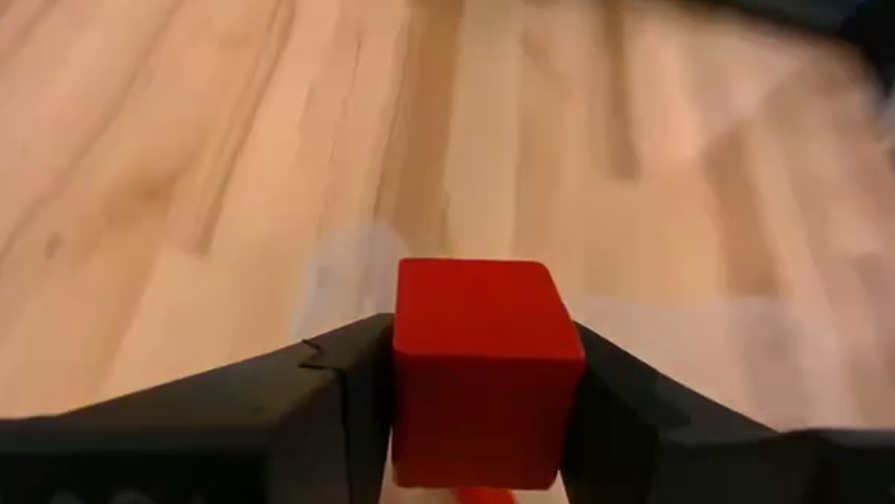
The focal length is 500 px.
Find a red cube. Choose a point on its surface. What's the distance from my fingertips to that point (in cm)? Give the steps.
Where the fingertips would meet: at (464, 337), depth ≈ 11.0 cm
Red cube: at (478, 372), depth ≈ 8.1 cm
Forward = object depth − fingertip depth = 8.1 − 11.0 = -2.9 cm
Right of the fingertips ≈ 0.0 cm
Down from the fingertips ≈ 0.1 cm
Total distance = √(forward² + right² + down²) = √((-2.9)² + 0.0² + 0.1²) = 2.9 cm
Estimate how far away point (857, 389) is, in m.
0.284
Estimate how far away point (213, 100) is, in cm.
28.2
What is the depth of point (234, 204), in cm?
25.5
